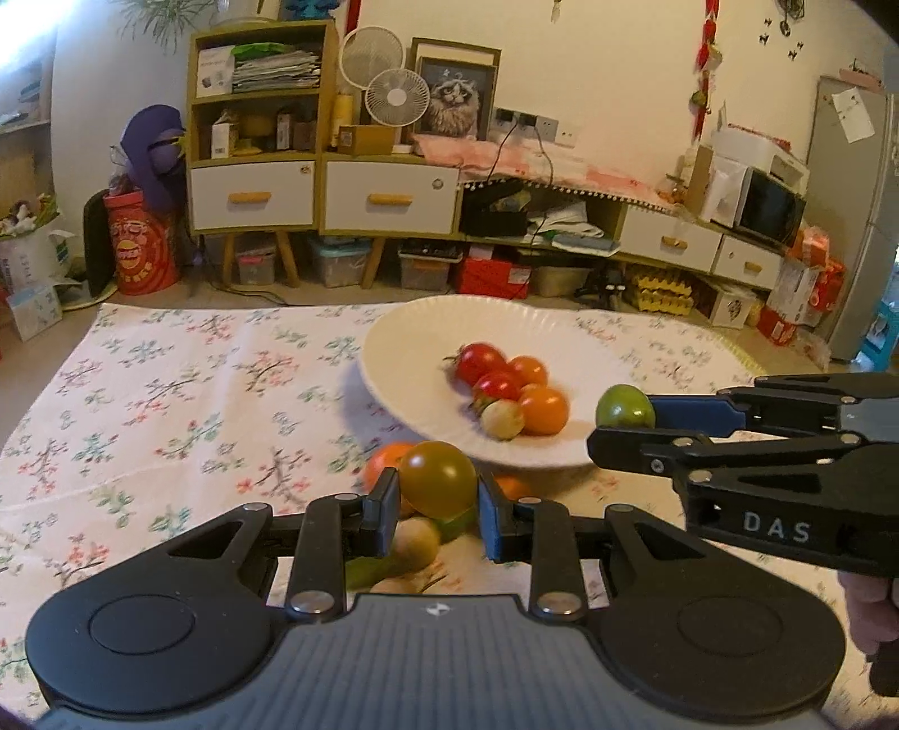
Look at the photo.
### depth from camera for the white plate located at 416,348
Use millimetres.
Roughly 334 mm from the viewpoint.

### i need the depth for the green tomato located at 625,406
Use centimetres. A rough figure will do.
16 cm, roughly.

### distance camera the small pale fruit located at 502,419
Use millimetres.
Looks like 261 mm.

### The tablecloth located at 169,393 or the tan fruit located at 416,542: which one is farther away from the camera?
The tablecloth is farther.

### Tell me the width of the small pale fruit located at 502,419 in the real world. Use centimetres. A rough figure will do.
Around 3 cm across.

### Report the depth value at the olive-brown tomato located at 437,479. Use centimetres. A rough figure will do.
It's about 14 cm away.

